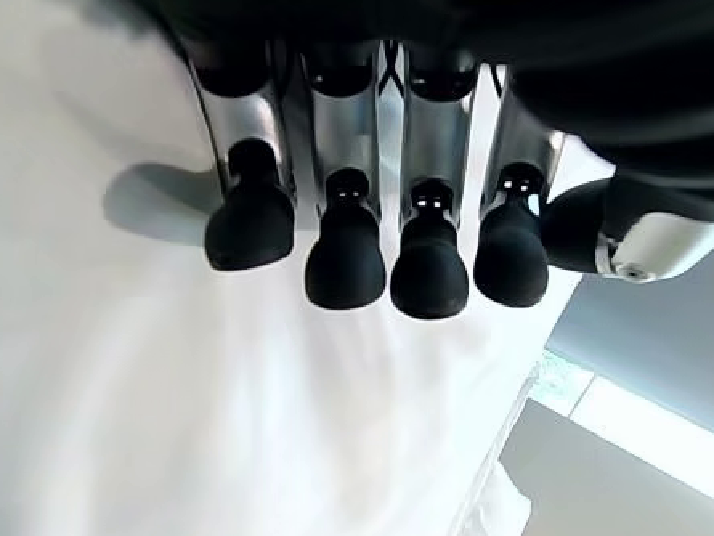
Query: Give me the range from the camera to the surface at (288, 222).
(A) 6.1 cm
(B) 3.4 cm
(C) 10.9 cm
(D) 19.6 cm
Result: C
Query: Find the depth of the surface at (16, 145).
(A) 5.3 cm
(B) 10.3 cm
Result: B
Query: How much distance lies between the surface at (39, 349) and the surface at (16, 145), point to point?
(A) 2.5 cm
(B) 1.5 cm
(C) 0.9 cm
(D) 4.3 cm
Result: D
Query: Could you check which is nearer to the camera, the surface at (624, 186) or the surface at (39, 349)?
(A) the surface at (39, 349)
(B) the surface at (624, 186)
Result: B
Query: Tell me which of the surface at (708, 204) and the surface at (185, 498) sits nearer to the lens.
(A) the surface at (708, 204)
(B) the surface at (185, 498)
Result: A
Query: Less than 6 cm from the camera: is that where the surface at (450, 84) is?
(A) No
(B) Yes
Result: A
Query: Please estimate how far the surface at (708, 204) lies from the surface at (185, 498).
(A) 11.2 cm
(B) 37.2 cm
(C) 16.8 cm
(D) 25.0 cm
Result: C
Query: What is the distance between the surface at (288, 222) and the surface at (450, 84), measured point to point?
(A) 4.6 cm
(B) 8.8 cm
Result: A
